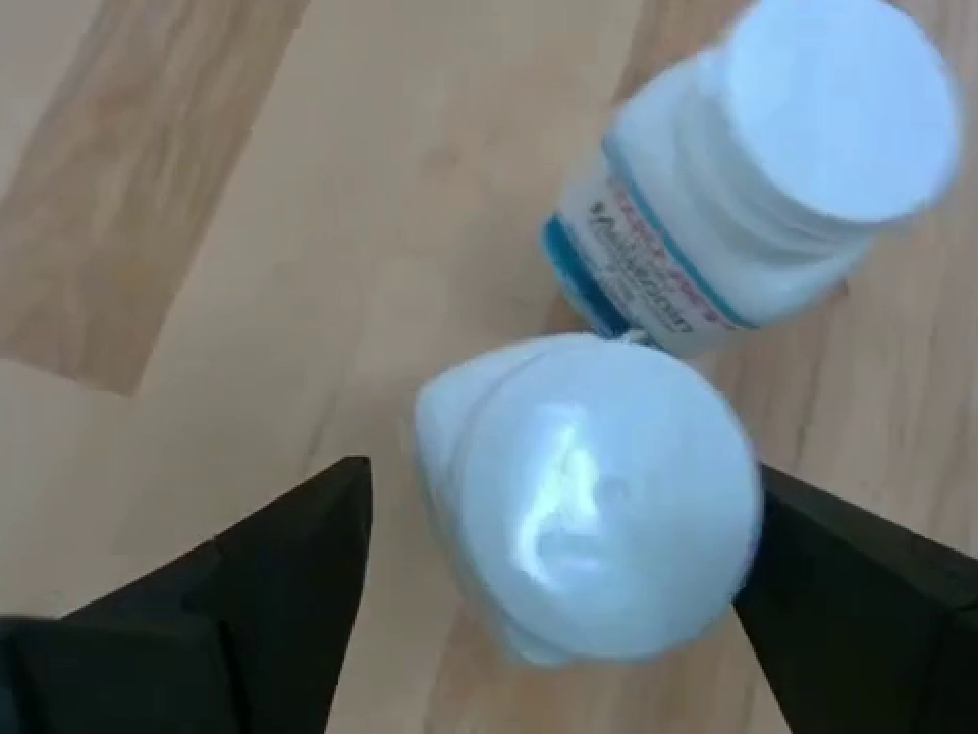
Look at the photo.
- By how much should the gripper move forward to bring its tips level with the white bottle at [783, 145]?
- The white bottle at [783, 145]: 0.2 inches.
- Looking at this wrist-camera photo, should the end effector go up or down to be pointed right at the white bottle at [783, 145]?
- Shift up.
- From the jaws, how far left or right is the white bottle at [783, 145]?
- From here, 1.4 inches right.
